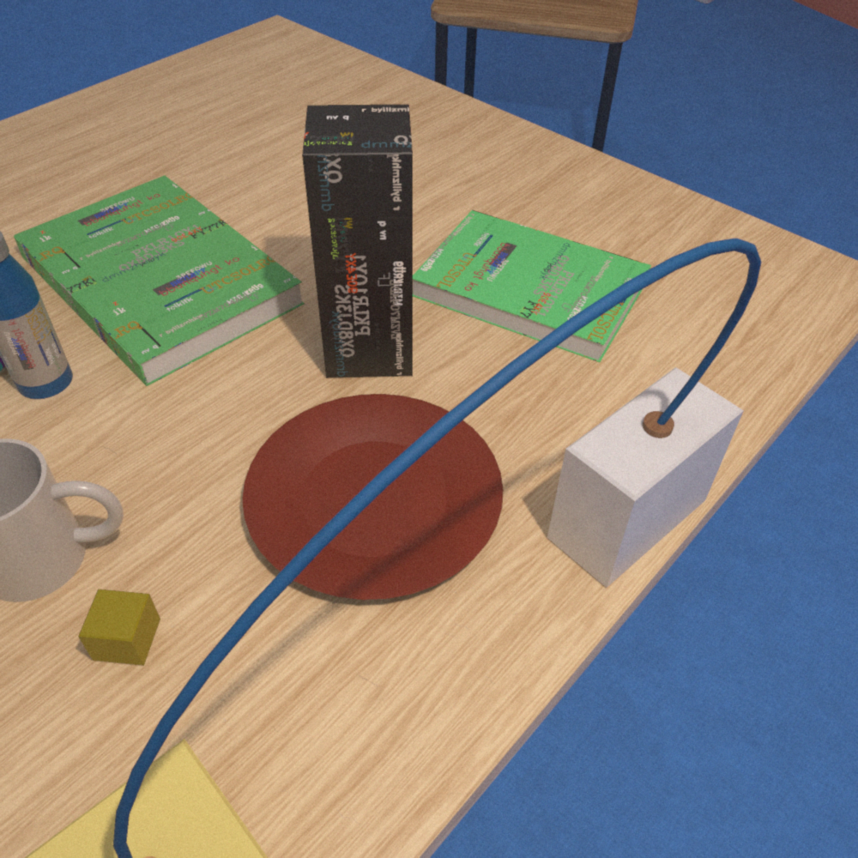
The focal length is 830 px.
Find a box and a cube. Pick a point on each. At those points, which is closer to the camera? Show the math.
Box: at (361, 235), depth ≈ 60.0 cm
Cube: at (120, 627), depth ≈ 50.7 cm
Comparison: 50.7 < 60.0
Closer: cube
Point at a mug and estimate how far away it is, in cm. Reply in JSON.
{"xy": [42, 524], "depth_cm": 52.4}
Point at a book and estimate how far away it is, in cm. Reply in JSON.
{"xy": [527, 281], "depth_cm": 76.3}
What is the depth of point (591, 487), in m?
0.52
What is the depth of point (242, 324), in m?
0.73
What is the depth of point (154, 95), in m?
1.04
